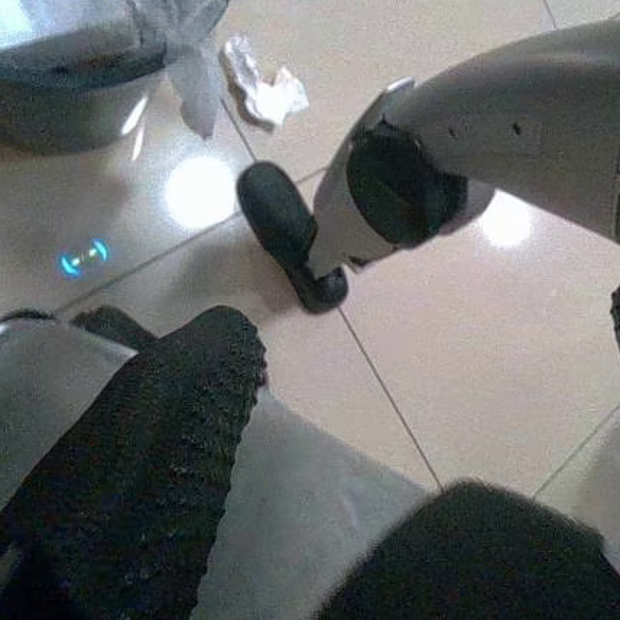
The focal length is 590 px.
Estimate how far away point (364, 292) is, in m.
0.69
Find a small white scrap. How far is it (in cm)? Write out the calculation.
Position in the image: (269, 100)
Endpoints: (224, 47), (290, 113)
Size in the image = sqrt((290 - 224)^2 + (113 - 47)^2) = 93 px
Actual size: about 9.4 cm
Distance = focal length * actual size / size in the image = 590 * 9.4 / 93 = 59.6 cm
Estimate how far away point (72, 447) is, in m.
0.07
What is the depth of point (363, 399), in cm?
68.5
